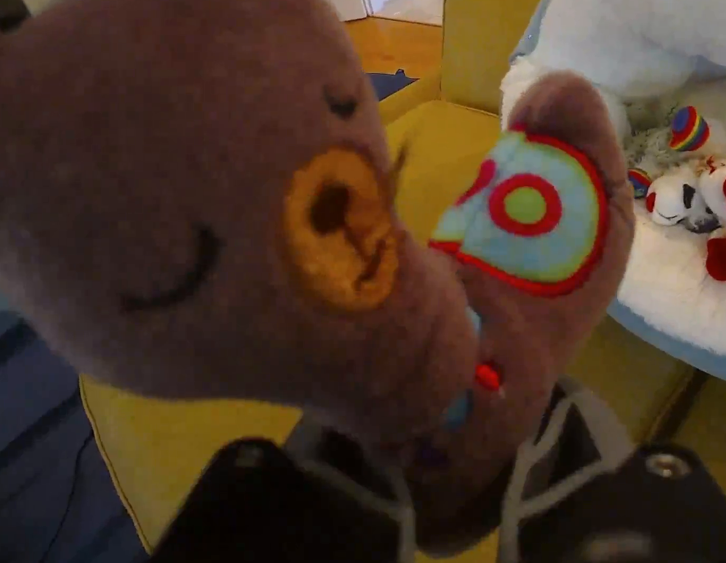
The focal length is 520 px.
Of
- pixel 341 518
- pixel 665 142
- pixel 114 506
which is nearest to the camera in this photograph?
pixel 341 518

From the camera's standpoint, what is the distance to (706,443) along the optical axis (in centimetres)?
36.5

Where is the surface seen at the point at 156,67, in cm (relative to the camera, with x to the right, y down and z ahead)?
(-2.1, -2.1, 5.1)

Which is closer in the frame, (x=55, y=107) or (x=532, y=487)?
(x=55, y=107)

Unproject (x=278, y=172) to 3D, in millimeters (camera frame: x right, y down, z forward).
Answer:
(-10, -12, 58)

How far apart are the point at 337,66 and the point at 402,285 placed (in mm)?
29

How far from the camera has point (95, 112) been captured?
0.166 feet

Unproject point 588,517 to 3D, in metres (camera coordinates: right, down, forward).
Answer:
(0.030, 0.034, 0.069)

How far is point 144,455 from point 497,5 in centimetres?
77.1

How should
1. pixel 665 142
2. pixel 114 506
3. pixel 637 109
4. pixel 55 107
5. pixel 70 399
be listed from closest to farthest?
pixel 55 107
pixel 665 142
pixel 637 109
pixel 114 506
pixel 70 399

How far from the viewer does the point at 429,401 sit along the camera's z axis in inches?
3.12

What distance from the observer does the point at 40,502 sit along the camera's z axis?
4.428ft

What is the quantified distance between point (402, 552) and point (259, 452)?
3.0 centimetres

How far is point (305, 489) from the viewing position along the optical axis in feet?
0.27

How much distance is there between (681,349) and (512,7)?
615mm

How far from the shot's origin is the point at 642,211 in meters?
0.36

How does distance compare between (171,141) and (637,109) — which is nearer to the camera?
(171,141)

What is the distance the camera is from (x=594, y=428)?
0.09 metres

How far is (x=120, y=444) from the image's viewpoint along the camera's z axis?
57.1 centimetres

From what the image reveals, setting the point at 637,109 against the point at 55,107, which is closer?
the point at 55,107

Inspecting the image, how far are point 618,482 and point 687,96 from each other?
0.50 metres

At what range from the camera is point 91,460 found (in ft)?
4.61

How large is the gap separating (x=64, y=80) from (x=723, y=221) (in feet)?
1.23
